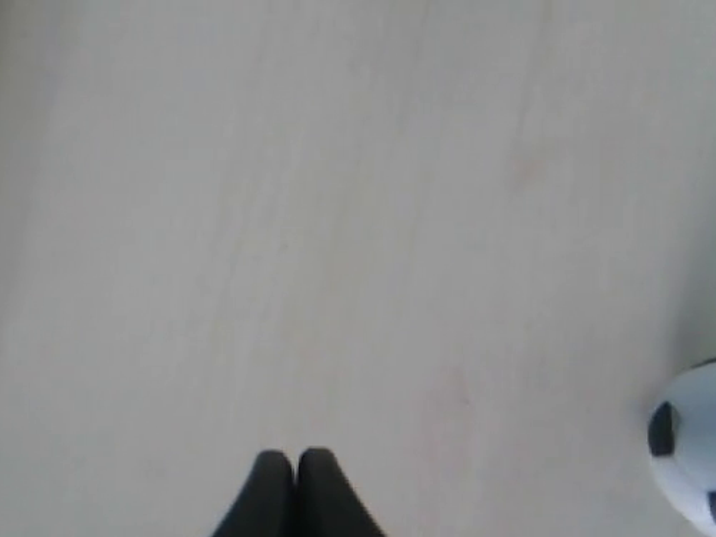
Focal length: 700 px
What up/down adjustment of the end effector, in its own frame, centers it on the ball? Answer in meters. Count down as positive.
-0.012
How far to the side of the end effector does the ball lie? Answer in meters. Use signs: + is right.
0.070
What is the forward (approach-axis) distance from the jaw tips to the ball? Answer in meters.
0.006
